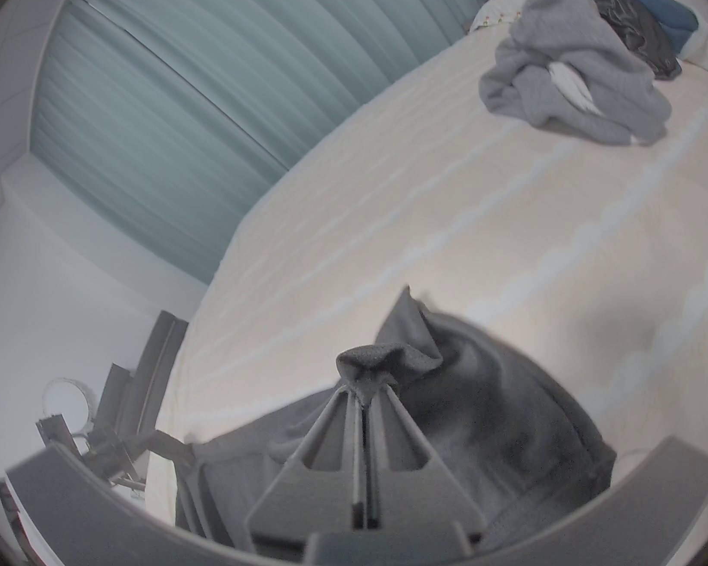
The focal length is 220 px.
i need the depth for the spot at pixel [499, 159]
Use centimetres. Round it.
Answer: Close to 17 cm.
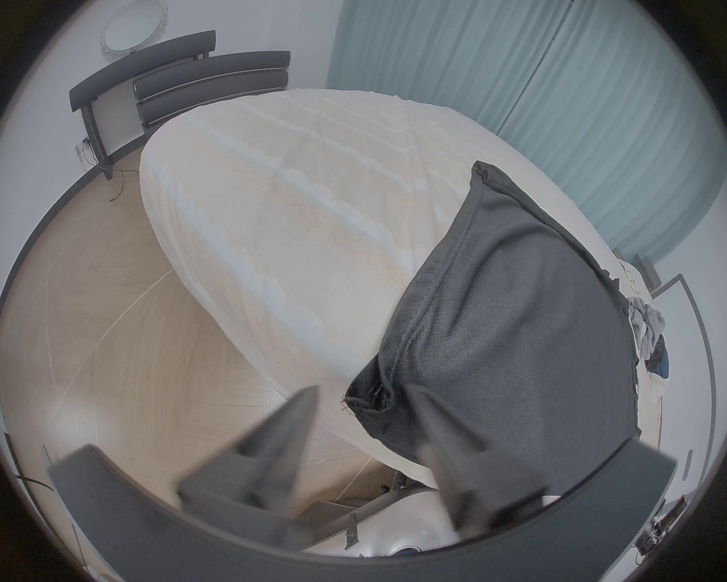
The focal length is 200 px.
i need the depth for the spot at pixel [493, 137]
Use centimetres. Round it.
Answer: Close to 67 cm.
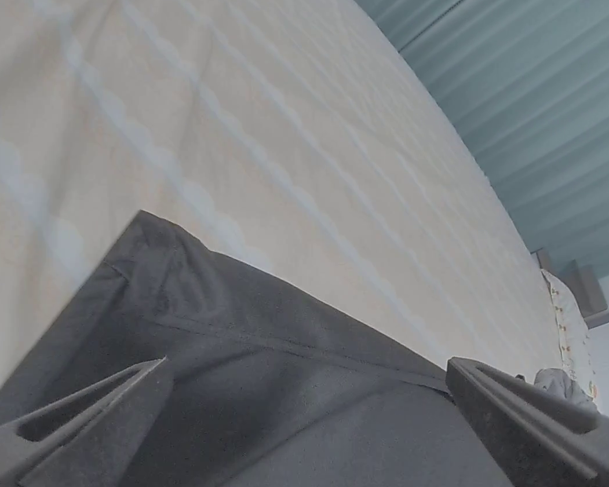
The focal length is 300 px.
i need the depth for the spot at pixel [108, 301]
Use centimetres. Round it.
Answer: Close to 12 cm.
